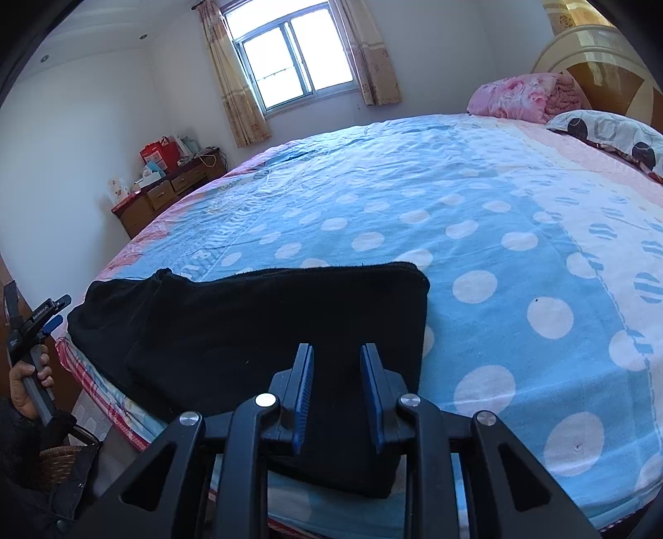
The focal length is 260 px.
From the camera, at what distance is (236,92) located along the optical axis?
1.78m

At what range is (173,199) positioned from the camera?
5.780 feet

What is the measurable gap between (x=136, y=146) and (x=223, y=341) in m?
2.92

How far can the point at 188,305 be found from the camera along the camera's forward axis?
195 mm

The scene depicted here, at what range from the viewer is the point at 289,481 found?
98 millimetres

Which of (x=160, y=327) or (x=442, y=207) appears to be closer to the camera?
(x=160, y=327)

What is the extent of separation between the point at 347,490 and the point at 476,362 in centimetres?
8.8

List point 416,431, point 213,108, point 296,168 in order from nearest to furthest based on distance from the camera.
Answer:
point 416,431 < point 296,168 < point 213,108

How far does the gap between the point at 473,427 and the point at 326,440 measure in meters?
0.07

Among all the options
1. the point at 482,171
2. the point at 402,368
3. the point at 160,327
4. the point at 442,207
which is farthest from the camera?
the point at 482,171

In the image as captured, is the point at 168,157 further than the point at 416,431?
Yes

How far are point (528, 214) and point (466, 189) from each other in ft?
0.33

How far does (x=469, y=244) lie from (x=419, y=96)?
7.317ft

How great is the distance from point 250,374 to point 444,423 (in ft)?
0.38

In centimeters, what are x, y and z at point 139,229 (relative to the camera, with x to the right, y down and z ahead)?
(-170.8, -49.2, 170.9)

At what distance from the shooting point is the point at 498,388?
0.309 feet

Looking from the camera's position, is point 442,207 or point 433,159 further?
point 433,159

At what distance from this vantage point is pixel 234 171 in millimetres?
1006

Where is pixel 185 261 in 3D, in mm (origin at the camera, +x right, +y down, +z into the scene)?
(-236, -38, 355)

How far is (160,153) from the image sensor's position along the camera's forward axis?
1.82m

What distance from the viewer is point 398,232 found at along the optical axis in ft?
0.76

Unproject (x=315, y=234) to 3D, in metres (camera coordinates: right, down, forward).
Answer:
(-0.021, -0.056, 0.278)

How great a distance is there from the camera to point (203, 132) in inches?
85.34
